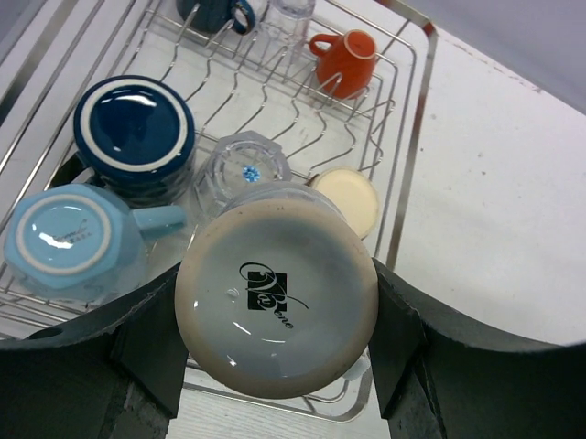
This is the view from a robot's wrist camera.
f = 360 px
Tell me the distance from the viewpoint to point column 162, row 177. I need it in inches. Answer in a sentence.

I'd say 10.1 inches.

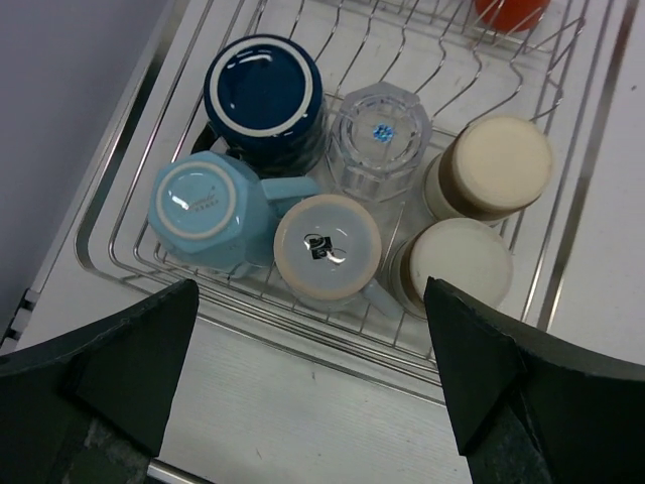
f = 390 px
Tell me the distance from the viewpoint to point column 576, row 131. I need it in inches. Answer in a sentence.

I'd say 14.8 inches.

